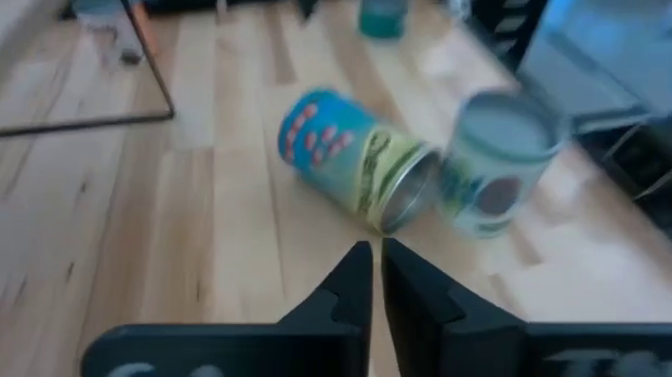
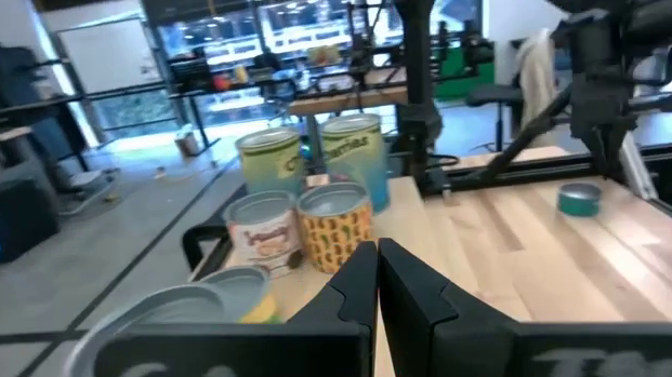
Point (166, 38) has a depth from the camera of 431.0 cm.
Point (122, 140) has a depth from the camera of 492.9 cm.
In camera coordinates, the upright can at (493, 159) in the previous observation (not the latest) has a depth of 20.1 cm.
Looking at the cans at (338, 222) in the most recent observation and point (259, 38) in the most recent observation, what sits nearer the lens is the cans at (338, 222) in the most recent observation.
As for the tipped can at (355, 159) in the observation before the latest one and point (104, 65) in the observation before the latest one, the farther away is point (104, 65) in the observation before the latest one.
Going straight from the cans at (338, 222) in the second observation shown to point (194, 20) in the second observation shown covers 476.4 cm.
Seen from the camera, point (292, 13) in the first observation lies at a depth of 48.8 cm.
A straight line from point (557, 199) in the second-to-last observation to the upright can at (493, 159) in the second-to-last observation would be 11.1 cm long.
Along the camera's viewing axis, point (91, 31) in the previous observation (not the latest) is 38.1 cm out.
